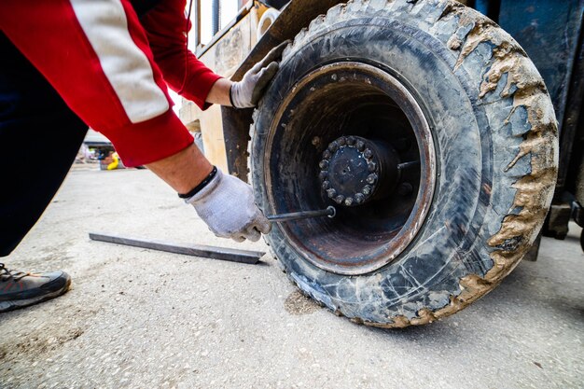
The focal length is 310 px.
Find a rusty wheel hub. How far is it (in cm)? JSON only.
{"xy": [351, 166], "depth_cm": 71.4}
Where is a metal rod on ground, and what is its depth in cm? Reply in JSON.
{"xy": [185, 249], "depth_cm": 100.7}
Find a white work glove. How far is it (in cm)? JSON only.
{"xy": [229, 209], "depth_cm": 61.0}
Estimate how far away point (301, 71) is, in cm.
67.2
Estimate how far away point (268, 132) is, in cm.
75.3
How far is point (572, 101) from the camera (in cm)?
59.3
